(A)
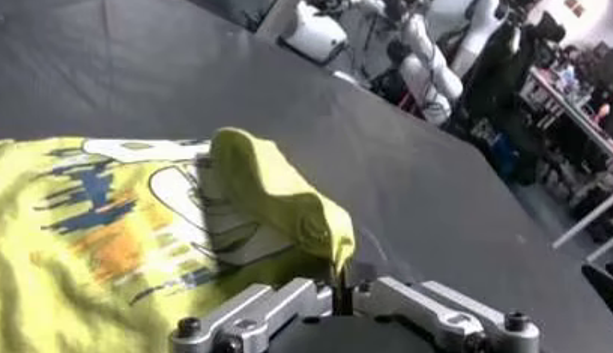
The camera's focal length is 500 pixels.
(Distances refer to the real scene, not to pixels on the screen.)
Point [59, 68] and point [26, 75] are 29mm apart.
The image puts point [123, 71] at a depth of 396mm.
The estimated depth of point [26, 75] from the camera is 327mm.
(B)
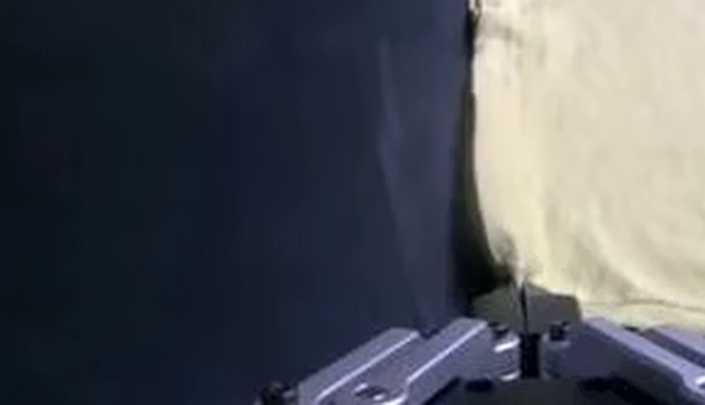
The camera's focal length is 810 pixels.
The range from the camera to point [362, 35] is 358mm.
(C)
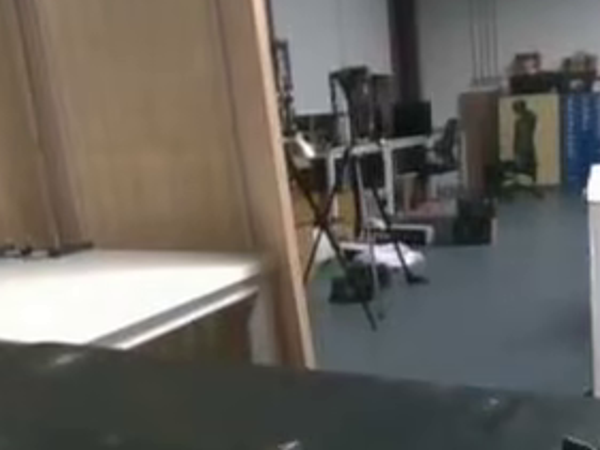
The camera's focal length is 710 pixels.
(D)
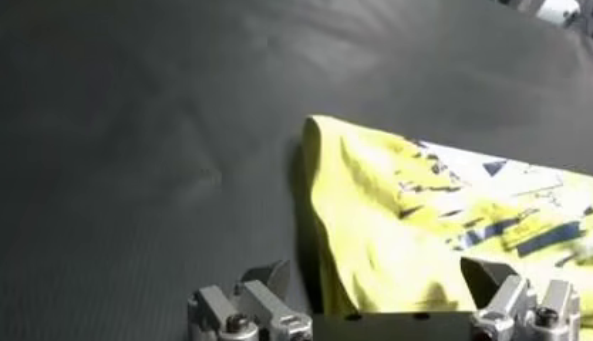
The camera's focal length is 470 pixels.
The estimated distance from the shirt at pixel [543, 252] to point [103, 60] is 299mm.
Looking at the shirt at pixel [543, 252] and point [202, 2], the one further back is point [202, 2].
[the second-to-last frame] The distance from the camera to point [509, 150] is 7326mm.
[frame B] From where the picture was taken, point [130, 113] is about 306mm away.
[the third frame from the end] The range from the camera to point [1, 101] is 306mm.
